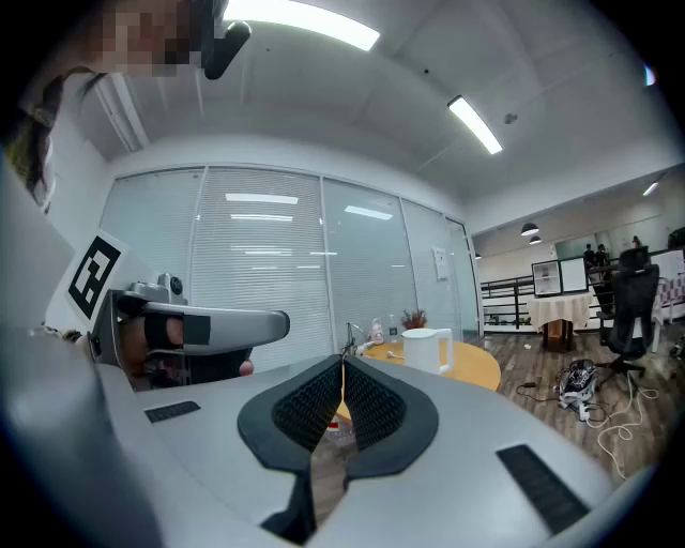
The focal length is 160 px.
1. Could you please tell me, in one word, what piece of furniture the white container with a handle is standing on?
Table
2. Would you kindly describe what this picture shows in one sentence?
A fisheye view from a gripper shows an indoor room with glass partitions and blinds, a round wooden table holding a white container and other items, a person whose face is blurred at the left beside another grey device, and an office chair on the right.
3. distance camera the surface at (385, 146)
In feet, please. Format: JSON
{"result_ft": 7}
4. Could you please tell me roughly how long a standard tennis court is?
About 24 metres (78 feet)
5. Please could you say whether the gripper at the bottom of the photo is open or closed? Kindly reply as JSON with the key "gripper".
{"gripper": "closed"}
